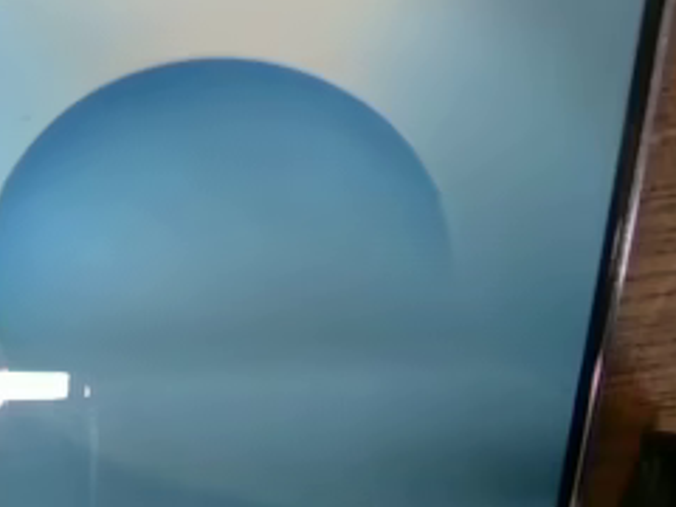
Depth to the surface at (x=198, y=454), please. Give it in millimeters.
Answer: Roughly 96 millimeters.
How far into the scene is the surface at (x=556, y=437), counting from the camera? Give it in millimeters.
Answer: Roughly 103 millimeters.
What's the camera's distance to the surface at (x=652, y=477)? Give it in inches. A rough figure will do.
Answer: Roughly 4 inches.
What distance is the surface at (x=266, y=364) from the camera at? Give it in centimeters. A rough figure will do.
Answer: Roughly 9 centimeters.
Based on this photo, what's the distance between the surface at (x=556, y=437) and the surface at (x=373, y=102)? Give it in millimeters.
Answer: Roughly 43 millimeters.
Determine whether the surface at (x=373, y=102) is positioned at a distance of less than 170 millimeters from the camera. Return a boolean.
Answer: True
